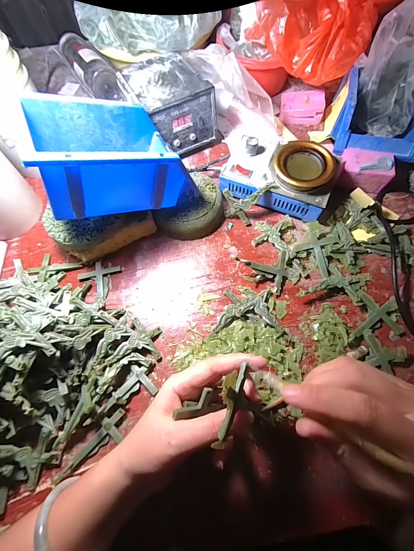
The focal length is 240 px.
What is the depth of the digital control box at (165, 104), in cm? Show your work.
Edge pixels: (151, 59), (209, 147)
True span ≈ 17.0 cm
Span in the image = √((209 - 151)² + (147 - 59)²) = 105 px
Depth = focal length × true span / span in the image = 240 × 17.0 / 105 = 38.9 cm
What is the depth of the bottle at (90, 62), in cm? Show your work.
Edge pixels: (67, 33), (115, 100)
True span ≈ 15.8 cm
Span in the image = √((115 - 67)² + (100 - 33)²) = 82 px
Depth = focal length × true span / span in the image = 240 × 15.8 / 82 = 46.2 cm
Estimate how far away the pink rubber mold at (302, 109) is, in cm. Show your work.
Edge pixels: (280, 107), (325, 107)
True span ≈ 8.0 cm
Span in the image = 325 - 280 = 45 px
Depth = focal length × true span / span in the image = 240 × 8.0 / 45 = 42.7 cm
